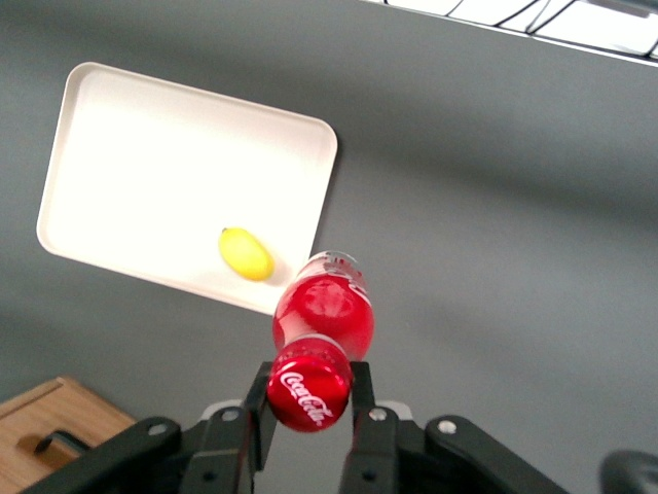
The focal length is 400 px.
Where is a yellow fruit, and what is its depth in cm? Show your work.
Pixel: (243, 252)
Opposite edges: (222, 231), (267, 277)
Size in the image = sqrt((267 - 222)**2 + (277 - 231)**2) = 64 px
True size ~ 8.3 cm
Distance = focal length * true size / size in the image = 400 * 8.3 / 64 = 51.9 cm
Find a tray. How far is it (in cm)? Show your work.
Pixel: (160, 164)
Opposite edges: (52, 154), (317, 222)
Size in the image = sqrt((317 - 52)**2 + (222 - 154)**2) = 274 px
True size ~ 38.3 cm
Distance = focal length * true size / size in the image = 400 * 38.3 / 274 = 55.9 cm
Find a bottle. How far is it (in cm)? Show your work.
Pixel: (323, 323)
Opposite edges: (272, 323), (362, 358)
Size in the image = sqrt((362 - 272)**2 + (358 - 323)**2) = 97 px
True size ~ 4.4 cm
Distance = focal length * true size / size in the image = 400 * 4.4 / 97 = 18.1 cm
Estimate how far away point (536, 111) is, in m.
0.51
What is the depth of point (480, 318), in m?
0.53
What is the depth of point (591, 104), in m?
0.51
